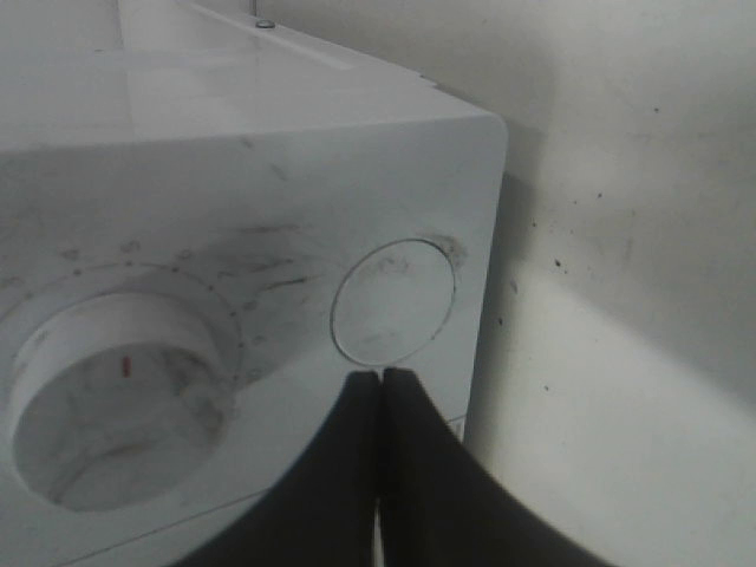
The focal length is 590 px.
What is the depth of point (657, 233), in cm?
13.2
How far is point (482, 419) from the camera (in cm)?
20.5
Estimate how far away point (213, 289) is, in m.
0.119
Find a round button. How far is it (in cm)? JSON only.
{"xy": [395, 298], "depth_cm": 14.5}
